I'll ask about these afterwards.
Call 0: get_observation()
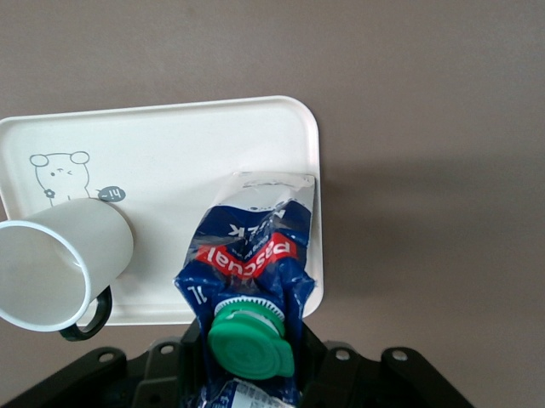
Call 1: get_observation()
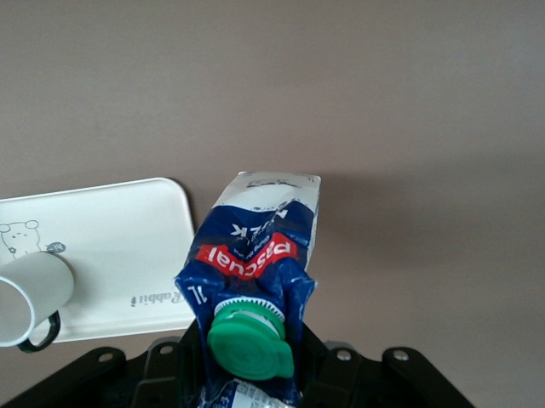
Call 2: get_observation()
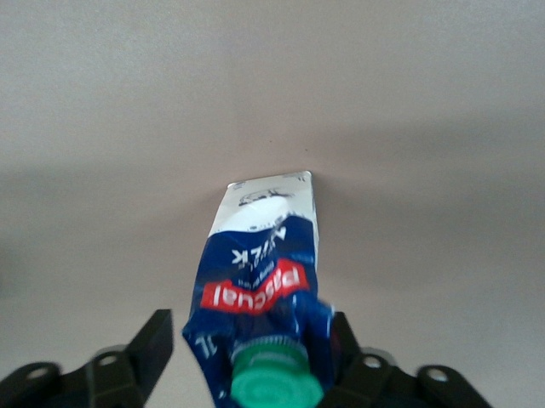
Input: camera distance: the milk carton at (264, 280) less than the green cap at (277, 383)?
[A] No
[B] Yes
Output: [A] No
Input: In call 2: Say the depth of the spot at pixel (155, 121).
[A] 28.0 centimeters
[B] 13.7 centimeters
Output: [A] 28.0 centimeters
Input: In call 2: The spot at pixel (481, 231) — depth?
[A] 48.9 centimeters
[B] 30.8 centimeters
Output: [B] 30.8 centimeters
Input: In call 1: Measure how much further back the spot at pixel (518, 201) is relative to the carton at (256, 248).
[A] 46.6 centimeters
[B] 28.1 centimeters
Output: [B] 28.1 centimeters
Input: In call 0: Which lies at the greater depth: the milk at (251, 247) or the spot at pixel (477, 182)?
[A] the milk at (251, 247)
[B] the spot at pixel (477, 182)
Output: [B] the spot at pixel (477, 182)
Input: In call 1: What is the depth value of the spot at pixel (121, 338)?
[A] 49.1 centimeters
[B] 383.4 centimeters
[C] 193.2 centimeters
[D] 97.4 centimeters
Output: [A] 49.1 centimeters
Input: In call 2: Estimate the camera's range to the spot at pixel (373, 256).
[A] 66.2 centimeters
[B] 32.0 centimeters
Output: [B] 32.0 centimeters
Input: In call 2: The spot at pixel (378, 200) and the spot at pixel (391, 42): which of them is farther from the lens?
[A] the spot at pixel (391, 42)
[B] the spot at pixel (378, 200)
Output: [B] the spot at pixel (378, 200)
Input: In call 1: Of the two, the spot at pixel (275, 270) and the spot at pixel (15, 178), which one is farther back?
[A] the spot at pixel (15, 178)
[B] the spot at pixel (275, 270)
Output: [A] the spot at pixel (15, 178)
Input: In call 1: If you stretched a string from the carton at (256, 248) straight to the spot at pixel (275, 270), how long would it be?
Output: 2.3 centimeters
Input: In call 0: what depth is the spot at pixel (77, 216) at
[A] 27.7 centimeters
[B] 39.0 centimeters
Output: [A] 27.7 centimeters
